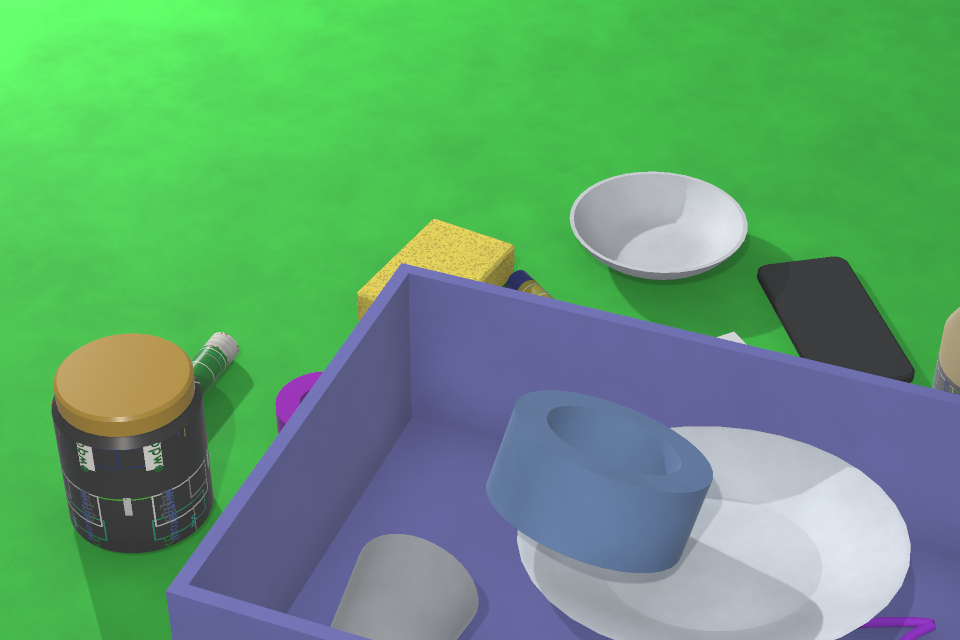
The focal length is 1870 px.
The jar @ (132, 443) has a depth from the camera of 1066 mm.
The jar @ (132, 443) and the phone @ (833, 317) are 506 mm apart.
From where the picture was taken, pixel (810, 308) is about 1306 mm away.
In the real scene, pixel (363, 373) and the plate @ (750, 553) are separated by 254 mm, point to point.
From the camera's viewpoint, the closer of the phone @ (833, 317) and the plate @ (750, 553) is the plate.
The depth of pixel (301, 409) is 1045 mm.
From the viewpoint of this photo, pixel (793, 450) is 1073 mm away.
